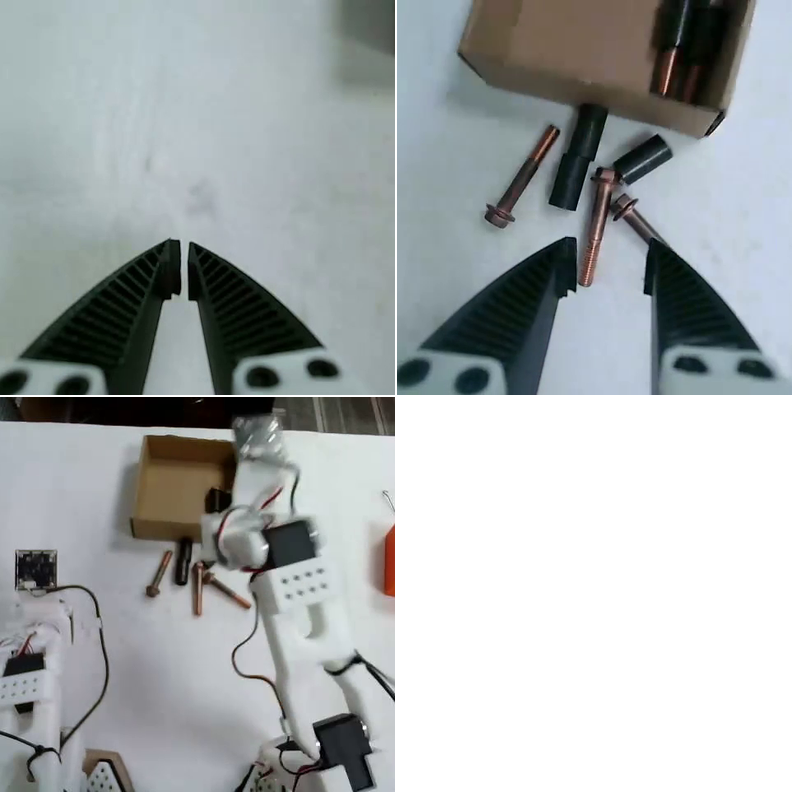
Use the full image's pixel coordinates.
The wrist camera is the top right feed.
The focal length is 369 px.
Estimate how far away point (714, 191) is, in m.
0.223
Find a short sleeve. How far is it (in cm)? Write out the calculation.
Pixel: (645, 159)
Edges: (618, 175), (666, 144)
Apparent size = sqrt((666 - 618)^2 + (175 - 144)^2) = 57 px
Real size ≈ 3.3 cm
Distance from the camera = focal length * real size / apparent size = 369 * 3.3 / 57 = 21.4 cm
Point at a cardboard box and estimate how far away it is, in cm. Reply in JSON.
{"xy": [575, 50], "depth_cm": 24.0}
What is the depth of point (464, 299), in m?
0.231
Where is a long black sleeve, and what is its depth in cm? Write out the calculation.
Pixel: (575, 161)
Edges: (561, 207), (596, 105)
Apparent size = sqrt((596 - 561)^2 + (207 - 105)^2) = 108 px
Real size ≈ 6.4 cm
Distance from the camera = focal length * real size / apparent size = 369 * 6.4 / 108 = 21.9 cm
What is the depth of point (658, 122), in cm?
22.4
